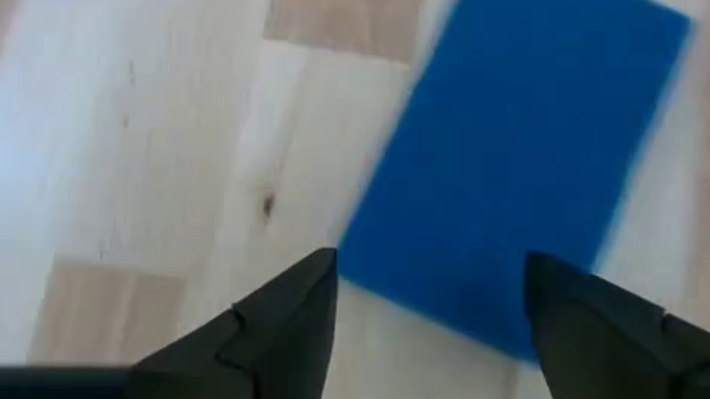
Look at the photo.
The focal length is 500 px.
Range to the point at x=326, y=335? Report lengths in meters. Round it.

Approximately 0.10 m

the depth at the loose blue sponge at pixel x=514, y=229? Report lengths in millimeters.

Approximately 129 mm

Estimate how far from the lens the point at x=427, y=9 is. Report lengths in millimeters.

Approximately 147 mm

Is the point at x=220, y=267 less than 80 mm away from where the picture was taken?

No

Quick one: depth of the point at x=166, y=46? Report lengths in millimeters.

Approximately 150 mm

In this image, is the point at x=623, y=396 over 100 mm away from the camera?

No

